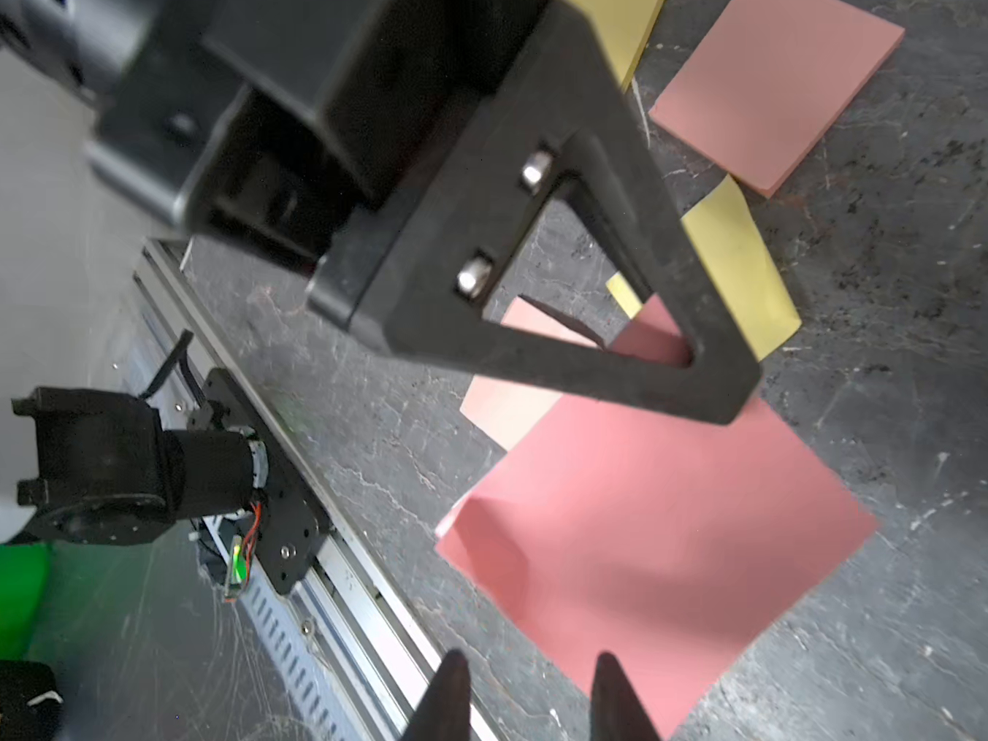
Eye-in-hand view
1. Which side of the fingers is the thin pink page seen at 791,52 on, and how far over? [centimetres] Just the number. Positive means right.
11.7
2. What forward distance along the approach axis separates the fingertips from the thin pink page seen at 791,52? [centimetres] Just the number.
20.8
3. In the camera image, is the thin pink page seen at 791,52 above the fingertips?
yes
